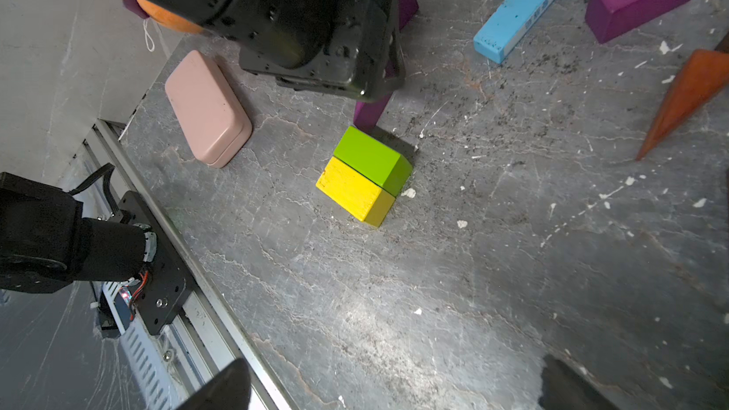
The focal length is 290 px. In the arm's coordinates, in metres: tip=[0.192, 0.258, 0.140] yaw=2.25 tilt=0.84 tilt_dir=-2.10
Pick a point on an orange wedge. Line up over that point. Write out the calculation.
Orange wedge: pixel (692, 95)
Where the gripper would land: (469, 335)
Gap right in the image ~ 0.140 m
Gap up in the image ~ 0.129 m
Image right, in the arm's axes = (cos(yaw), sin(yaw)) = (cos(2.25), sin(2.25)) = (-0.628, 0.778)
Image up, in the arm's axes = (-sin(yaw), cos(yaw)) = (-0.778, -0.628)
Move = gap right * image right + gap up * image up = 0.140 * (-0.628, 0.778) + 0.129 * (-0.778, -0.628) = (-0.188, 0.028) m
Target = tip + move = (0.192, 0.258) + (-0.188, 0.028) = (0.004, 0.286) m
Length of the move = sqrt((-0.188)**2 + 0.028**2) = 0.190 m
Already lined up (within 0.02 m)? 0.190 >= 0.02, so no
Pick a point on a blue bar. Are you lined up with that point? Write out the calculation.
Blue bar: pixel (525, 8)
Where the gripper would land: (469, 335)
Gap right in the image ~ 0.062 m
Gap up in the image ~ 0.235 m
Image right, in the arm's axes = (cos(yaw), sin(yaw)) = (cos(2.25), sin(2.25)) = (-0.628, 0.778)
Image up, in the arm's axes = (-sin(yaw), cos(yaw)) = (-0.778, -0.628)
Move = gap right * image right + gap up * image up = 0.062 * (-0.628, 0.778) + 0.235 * (-0.778, -0.628) = (-0.222, -0.099) m
Target = tip + move = (0.192, 0.258) + (-0.222, -0.099) = (-0.030, 0.159) m
Length of the move = sqrt((-0.222)**2 + (-0.099)**2) = 0.243 m
Lined up (within 0.02 m)? 0.243 >= 0.02, so no
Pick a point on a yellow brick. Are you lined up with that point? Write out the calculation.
Yellow brick: pixel (354, 190)
Where the gripper would land: (469, 335)
Gap right in the image ~ -0.083 m
Gap up in the image ~ 0.101 m
Image right, in the arm's axes = (cos(yaw), sin(yaw)) = (cos(2.25), sin(2.25)) = (-0.628, 0.778)
Image up, in the arm's axes = (-sin(yaw), cos(yaw)) = (-0.778, -0.628)
Move = gap right * image right + gap up * image up = -0.083 * (-0.628, 0.778) + 0.101 * (-0.778, -0.628) = (-0.026, -0.128) m
Target = tip + move = (0.192, 0.258) + (-0.026, -0.128) = (0.166, 0.130) m
Length of the move = sqrt((-0.026)**2 + (-0.128)**2) = 0.131 m
Lined up (within 0.02 m)? 0.131 >= 0.02, so no
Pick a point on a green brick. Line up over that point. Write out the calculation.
Green brick: pixel (370, 159)
Where the gripper would land: (469, 335)
Gap right in the image ~ -0.068 m
Gap up in the image ~ 0.126 m
Image right, in the arm's axes = (cos(yaw), sin(yaw)) = (cos(2.25), sin(2.25)) = (-0.628, 0.778)
Image up, in the arm's axes = (-sin(yaw), cos(yaw)) = (-0.778, -0.628)
Move = gap right * image right + gap up * image up = -0.068 * (-0.628, 0.778) + 0.126 * (-0.778, -0.628) = (-0.055, -0.132) m
Target = tip + move = (0.192, 0.258) + (-0.055, -0.132) = (0.137, 0.126) m
Length of the move = sqrt((-0.055)**2 + (-0.132)**2) = 0.143 m
Already lined up (within 0.02 m)? 0.143 >= 0.02, so no
